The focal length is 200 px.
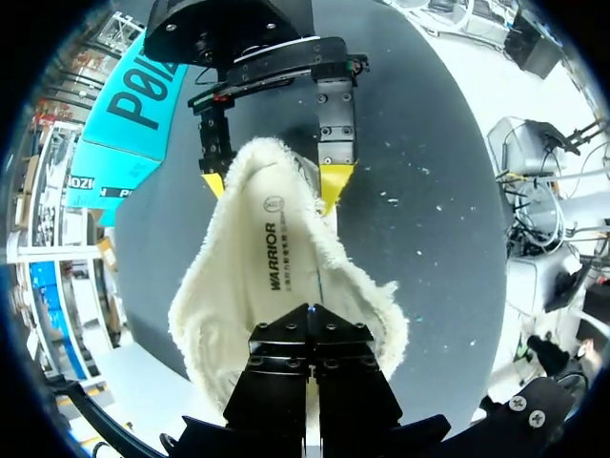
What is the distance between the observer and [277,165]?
0.143m

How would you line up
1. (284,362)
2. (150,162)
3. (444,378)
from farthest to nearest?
(150,162)
(444,378)
(284,362)

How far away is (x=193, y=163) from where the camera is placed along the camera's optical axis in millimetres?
199

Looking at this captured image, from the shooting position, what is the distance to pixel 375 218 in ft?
0.485

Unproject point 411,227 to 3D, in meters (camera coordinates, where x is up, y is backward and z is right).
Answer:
(0.005, -0.140, 0.076)

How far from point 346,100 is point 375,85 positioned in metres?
0.093

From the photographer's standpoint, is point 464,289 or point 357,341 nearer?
point 357,341

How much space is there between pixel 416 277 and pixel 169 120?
0.379 m

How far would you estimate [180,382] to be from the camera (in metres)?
0.213

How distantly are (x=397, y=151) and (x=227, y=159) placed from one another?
134mm

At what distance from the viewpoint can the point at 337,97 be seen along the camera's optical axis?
3.73 inches

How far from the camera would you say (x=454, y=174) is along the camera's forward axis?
0.130 m

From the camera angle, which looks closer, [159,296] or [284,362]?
[284,362]

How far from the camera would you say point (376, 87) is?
0.477 feet

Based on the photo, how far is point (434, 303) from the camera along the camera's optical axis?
13.4cm

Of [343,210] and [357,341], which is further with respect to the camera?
[343,210]

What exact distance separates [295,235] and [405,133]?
0.124 meters

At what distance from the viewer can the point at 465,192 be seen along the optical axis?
5.01 inches

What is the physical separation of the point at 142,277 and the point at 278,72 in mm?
332

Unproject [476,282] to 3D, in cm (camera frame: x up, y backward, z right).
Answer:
(-4.1, -12.4, 13.9)

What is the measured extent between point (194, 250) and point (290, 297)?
129 millimetres

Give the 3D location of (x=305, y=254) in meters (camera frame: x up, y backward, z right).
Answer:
(-0.014, -0.140, -0.004)

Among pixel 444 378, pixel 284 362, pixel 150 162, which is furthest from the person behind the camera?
pixel 150 162
